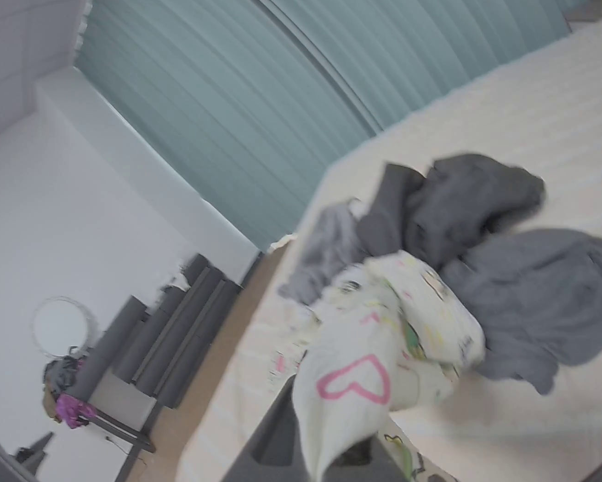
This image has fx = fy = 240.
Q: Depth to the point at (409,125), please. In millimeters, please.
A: I'd say 865 millimeters.
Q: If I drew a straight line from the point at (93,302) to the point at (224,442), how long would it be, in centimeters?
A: That's roughly 194.7 centimeters.
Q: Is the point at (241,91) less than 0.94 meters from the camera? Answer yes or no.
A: No.
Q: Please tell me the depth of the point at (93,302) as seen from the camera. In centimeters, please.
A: About 153.2 centimeters.
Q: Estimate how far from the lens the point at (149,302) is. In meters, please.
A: Approximately 1.863 meters.
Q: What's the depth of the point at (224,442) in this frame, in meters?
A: I'd say 0.361 meters.
